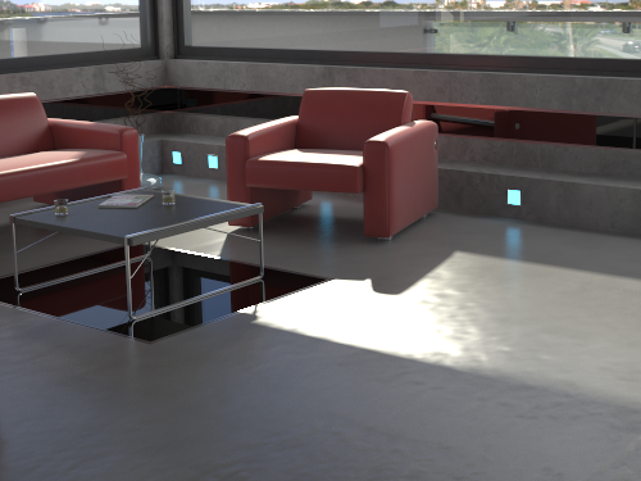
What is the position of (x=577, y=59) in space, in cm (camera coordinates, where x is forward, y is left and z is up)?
(797, -181, 127)

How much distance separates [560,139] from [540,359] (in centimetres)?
328

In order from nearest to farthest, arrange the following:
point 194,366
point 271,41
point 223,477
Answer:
1. point 223,477
2. point 194,366
3. point 271,41

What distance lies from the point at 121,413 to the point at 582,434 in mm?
1774

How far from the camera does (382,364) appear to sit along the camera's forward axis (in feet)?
16.5

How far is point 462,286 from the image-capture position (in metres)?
6.25

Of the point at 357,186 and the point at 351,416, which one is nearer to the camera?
the point at 351,416

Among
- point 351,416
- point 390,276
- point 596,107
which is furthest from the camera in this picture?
point 596,107

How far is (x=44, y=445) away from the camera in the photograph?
4228mm

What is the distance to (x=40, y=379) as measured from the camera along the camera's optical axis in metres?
4.92

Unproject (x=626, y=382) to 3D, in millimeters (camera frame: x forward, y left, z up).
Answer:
(4769, -1265, -586)

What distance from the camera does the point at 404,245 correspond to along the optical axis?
720 cm

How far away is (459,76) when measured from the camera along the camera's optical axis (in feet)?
27.6

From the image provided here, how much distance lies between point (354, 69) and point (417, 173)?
1.72 metres

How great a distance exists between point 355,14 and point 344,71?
1.58 feet

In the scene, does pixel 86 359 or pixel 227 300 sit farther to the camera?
pixel 227 300

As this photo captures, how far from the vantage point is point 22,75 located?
9099 mm

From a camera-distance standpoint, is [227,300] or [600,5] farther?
[600,5]

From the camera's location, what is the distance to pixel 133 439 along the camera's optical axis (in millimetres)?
4272

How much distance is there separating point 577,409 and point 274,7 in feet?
19.5

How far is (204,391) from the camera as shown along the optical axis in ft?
15.6

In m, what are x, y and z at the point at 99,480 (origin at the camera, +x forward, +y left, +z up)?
(3.93, 0.76, -0.82)

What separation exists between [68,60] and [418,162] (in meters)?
3.56
